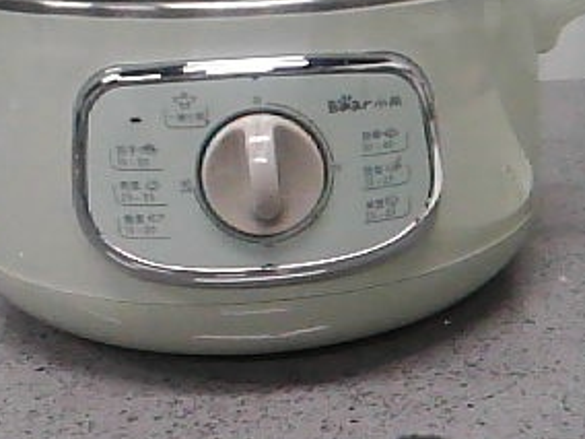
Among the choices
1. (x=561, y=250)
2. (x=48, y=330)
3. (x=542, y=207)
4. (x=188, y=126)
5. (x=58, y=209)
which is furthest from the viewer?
(x=542, y=207)

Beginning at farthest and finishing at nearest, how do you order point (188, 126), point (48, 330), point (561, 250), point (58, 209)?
point (561, 250) → point (48, 330) → point (58, 209) → point (188, 126)

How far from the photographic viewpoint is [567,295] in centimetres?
42.0

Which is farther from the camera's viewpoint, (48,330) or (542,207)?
(542,207)

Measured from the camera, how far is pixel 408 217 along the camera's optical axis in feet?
1.114

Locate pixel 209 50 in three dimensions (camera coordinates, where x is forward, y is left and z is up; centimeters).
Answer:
(31.6, 2.5, 5.1)

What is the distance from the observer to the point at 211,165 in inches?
12.55

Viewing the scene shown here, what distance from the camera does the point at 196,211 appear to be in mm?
325

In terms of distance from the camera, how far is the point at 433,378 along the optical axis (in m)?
0.363

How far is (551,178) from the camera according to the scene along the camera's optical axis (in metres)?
0.557

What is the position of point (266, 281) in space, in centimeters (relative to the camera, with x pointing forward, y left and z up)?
(33.5, 0.8, -2.0)

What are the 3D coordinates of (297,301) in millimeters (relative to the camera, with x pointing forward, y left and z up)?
(345, -2, -28)

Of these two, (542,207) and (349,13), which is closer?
(349,13)

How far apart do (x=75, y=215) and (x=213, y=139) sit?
5.7cm

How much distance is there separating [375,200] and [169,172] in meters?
0.067

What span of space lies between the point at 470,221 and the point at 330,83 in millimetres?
82

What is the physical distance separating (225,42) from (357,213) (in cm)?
6.8

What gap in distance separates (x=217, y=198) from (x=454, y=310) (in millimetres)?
136

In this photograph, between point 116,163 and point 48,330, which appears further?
point 48,330

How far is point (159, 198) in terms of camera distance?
0.326 m

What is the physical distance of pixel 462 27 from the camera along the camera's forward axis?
342 mm

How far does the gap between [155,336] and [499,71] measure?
15.3cm

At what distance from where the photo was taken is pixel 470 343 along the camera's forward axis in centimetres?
38.6
